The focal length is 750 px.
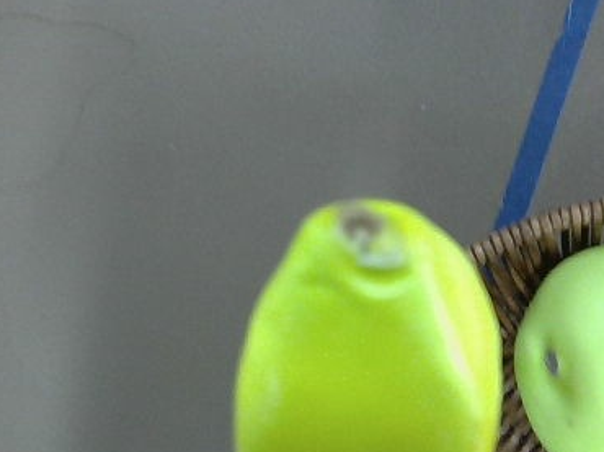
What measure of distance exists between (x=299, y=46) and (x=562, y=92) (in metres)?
0.099

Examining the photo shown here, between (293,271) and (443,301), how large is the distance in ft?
0.093

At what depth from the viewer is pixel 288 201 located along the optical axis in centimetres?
29.1

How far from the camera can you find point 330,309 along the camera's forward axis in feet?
0.435

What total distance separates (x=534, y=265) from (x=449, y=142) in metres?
0.060

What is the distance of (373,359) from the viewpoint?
126 mm

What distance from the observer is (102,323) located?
305 millimetres

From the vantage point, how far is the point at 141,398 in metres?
0.307

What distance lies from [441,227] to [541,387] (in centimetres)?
7.3

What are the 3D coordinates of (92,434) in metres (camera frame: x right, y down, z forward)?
(-0.086, 0.086, 0.311)

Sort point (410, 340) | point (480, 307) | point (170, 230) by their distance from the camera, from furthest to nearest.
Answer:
point (170, 230) > point (480, 307) > point (410, 340)

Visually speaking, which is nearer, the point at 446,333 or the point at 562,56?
the point at 446,333

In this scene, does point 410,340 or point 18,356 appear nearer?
point 410,340

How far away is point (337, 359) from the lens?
0.412 ft

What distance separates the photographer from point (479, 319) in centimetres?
14.8

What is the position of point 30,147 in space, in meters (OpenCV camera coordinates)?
(-0.108, -0.031, 0.299)

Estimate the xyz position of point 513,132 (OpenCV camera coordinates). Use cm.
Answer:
(7.9, -3.5, 28.0)

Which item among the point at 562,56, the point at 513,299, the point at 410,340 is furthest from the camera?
the point at 562,56

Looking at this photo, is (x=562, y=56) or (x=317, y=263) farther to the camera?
(x=562, y=56)

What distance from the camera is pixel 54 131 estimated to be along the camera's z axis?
297 mm

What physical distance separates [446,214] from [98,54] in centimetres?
14.8

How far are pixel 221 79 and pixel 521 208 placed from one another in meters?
0.124

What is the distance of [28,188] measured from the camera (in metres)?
0.301
